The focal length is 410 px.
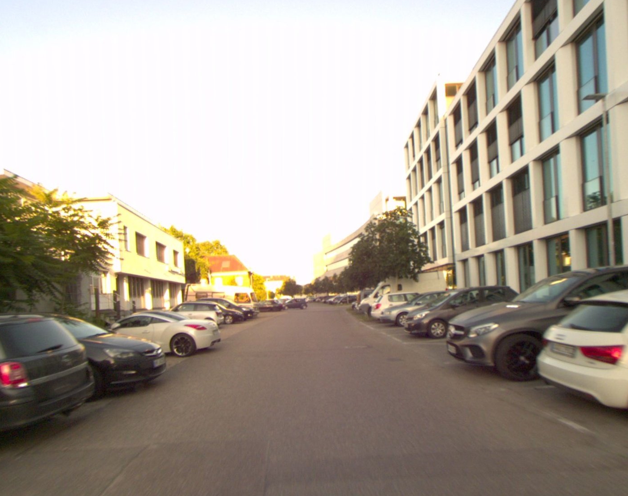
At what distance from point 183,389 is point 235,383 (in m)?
0.99

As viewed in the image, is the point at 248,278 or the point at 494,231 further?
the point at 248,278

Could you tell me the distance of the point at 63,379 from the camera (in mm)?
4662

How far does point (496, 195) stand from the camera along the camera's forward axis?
2375 centimetres

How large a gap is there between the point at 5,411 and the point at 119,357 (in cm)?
258

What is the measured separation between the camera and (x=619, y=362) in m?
4.20

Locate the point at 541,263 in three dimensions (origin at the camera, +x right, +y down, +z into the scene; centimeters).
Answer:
(976, 78, 1795)

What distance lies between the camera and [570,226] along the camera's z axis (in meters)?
15.7

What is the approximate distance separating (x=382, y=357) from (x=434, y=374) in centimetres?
245

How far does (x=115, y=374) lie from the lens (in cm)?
610

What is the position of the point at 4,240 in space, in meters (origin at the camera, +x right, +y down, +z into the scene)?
(-6.87, -0.14, 8.92)

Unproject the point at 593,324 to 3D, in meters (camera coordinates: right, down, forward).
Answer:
(3.35, 0.94, 4.94)

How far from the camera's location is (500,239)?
22.6m

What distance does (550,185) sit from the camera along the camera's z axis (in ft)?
60.0

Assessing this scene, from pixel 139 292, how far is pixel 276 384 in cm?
2942

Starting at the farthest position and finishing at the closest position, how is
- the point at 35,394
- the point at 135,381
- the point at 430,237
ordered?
1. the point at 430,237
2. the point at 135,381
3. the point at 35,394

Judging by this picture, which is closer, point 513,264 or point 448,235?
point 513,264

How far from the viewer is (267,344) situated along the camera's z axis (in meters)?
14.2

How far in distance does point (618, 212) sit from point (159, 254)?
3477 cm

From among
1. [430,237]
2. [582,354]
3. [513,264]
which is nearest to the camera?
[582,354]

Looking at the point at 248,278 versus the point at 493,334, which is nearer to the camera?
the point at 493,334

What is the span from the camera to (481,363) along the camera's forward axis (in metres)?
6.63

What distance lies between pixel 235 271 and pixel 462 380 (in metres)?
58.1
